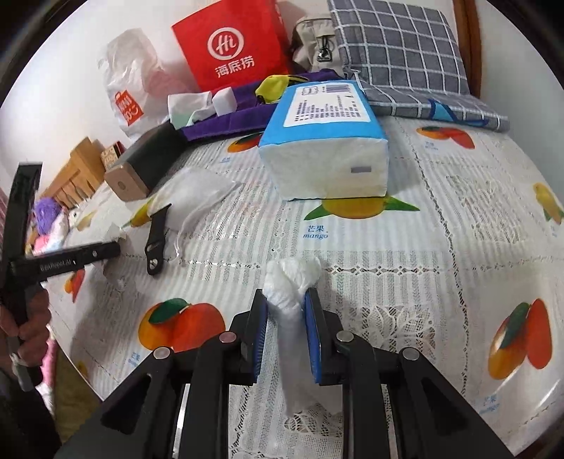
1. Who is nearer to the camera, the twisted white tissue wad at [290, 279] or the spot at [226, 109]?
the twisted white tissue wad at [290, 279]
2. Who is nearer to the camera, the spot at [437, 358] or the spot at [450, 284]?
the spot at [437, 358]
3. Who is nearer to the camera, the spot at [390, 144] or the spot at [192, 331]?
the spot at [192, 331]
